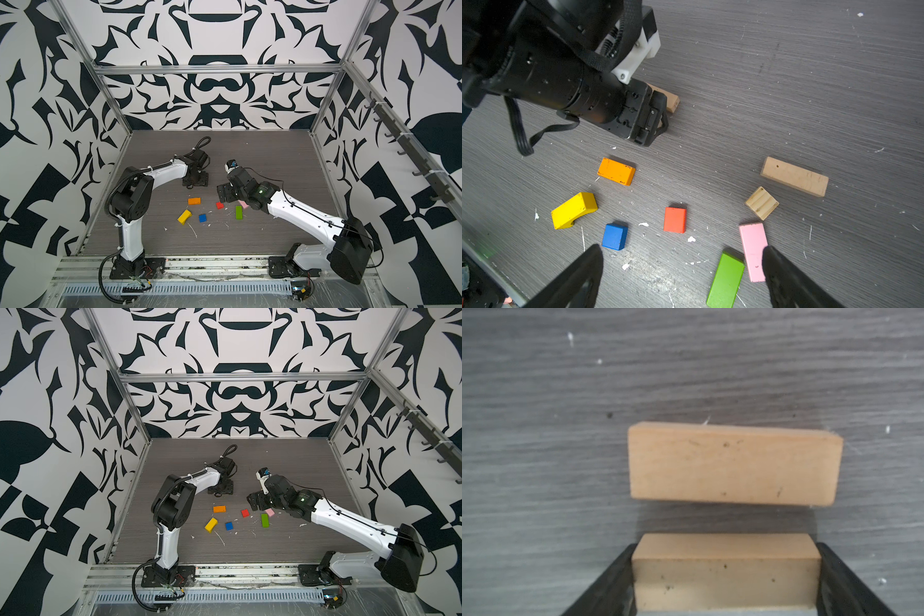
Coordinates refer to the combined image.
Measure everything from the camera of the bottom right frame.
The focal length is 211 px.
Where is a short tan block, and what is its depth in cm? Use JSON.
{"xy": [726, 572], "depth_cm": 7.8}
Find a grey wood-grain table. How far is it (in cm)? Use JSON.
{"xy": [546, 387], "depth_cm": 8.3}
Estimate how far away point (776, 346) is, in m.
0.081
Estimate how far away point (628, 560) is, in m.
0.082
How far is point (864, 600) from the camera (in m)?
0.064
